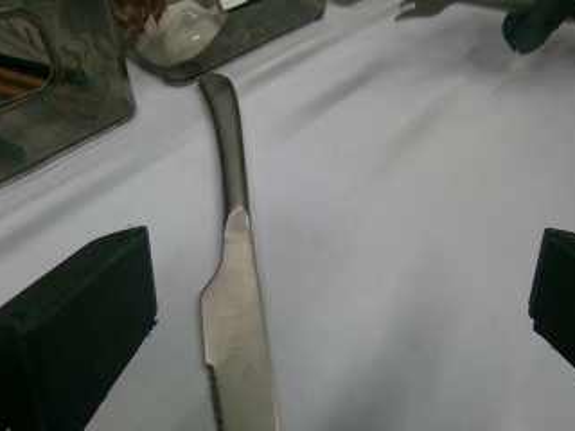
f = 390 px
Prompt: what is distance of the knife at column 236, row 297 to the camera
(Unit: centimetres) Format: JSON
Response: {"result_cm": 14.0}

Prompt: Next: the spot at pixel column 108, row 284 or the spot at pixel column 308, row 45, which is closer to the camera? Format: JSON
Response: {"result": "spot at pixel column 108, row 284"}

Prompt: Distance of the spot at pixel column 49, row 266 from the lens in centimetres? Format: JSON
Response: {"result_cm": 14.4}

